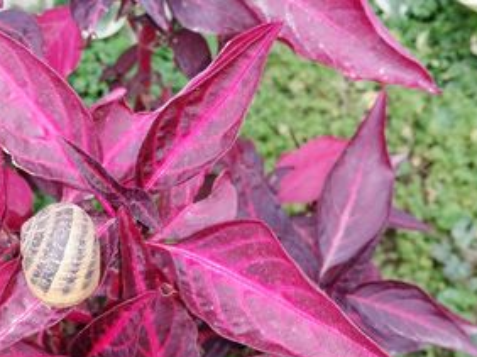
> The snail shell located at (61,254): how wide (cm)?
2.8 centimetres
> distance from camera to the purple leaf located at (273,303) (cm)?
36.5 centimetres
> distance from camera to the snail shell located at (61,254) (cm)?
34.8 centimetres
